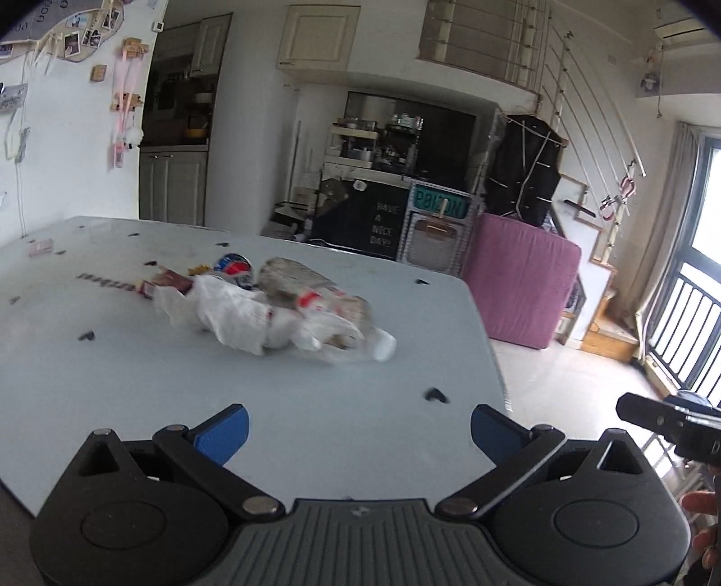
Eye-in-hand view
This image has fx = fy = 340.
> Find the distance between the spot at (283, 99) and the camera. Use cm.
194.5 centimetres
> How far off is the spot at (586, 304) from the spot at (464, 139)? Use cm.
151.3 centimetres
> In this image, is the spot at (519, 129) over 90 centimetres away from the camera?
yes
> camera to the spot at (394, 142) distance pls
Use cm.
199.7 centimetres
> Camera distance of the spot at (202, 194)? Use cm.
215.9 centimetres
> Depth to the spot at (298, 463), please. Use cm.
25.8 centimetres
